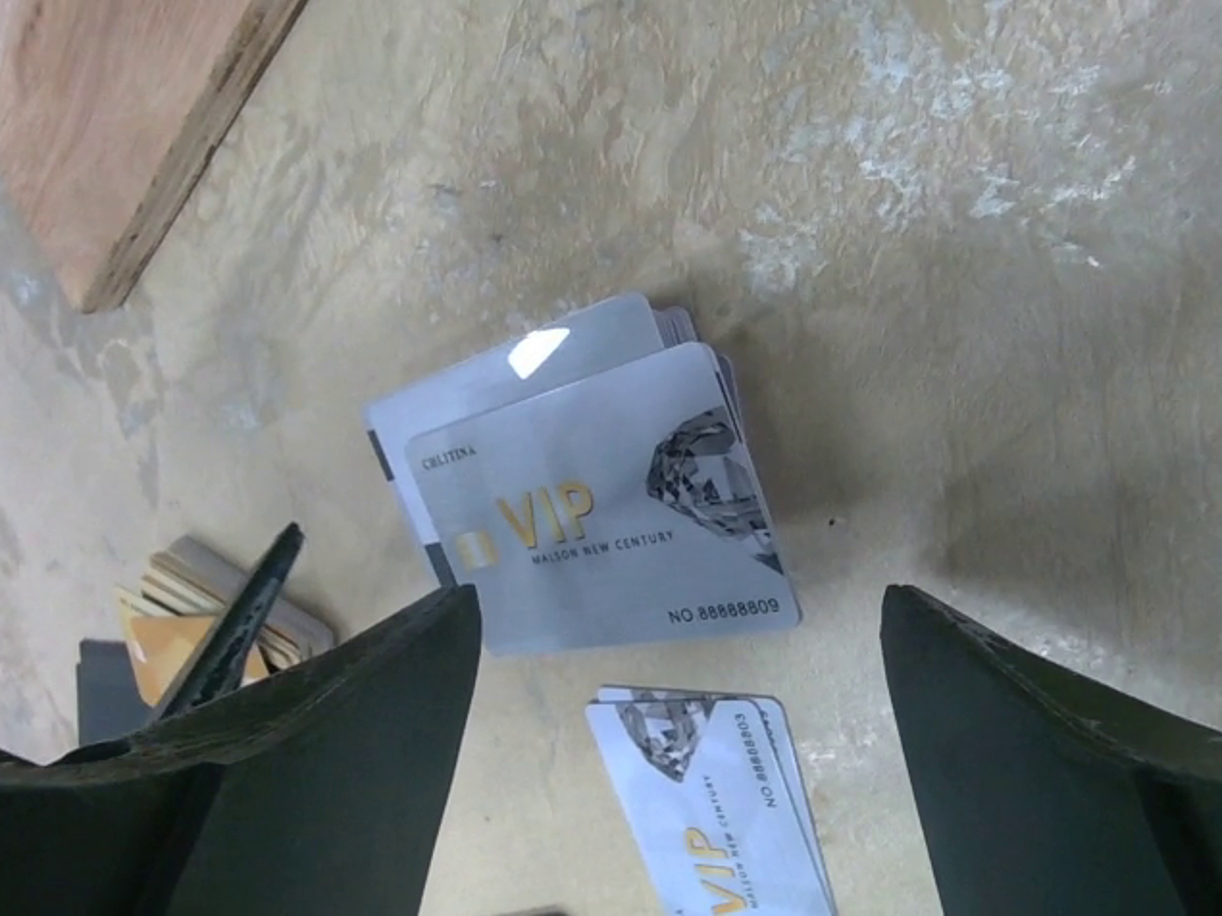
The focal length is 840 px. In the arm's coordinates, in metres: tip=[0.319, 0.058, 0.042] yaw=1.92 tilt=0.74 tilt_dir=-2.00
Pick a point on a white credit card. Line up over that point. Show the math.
White credit card: at (589, 487)
Where the gripper would land: (706, 591)
Error right in the image: about -0.026 m
Error up in the image: about 0.016 m
Image right, in the arm's axes = (cos(yaw), sin(yaw)) = (cos(1.92), sin(1.92)) = (-0.342, 0.940)
Image up, in the arm's axes = (-sin(yaw), cos(yaw)) = (-0.940, -0.342)
Move = error right * image right + error up * image up = -0.026 * (-0.342, 0.940) + 0.016 * (-0.940, -0.342) = (-0.006, -0.030) m
New position = tip + move = (0.319, 0.058) + (-0.006, -0.030) = (0.313, 0.028) m
Distance to move = sqrt((-0.006)^2 + (-0.030)^2) = 0.031 m
Already lined up (within 0.02 m)? 0.031 >= 0.02, so no
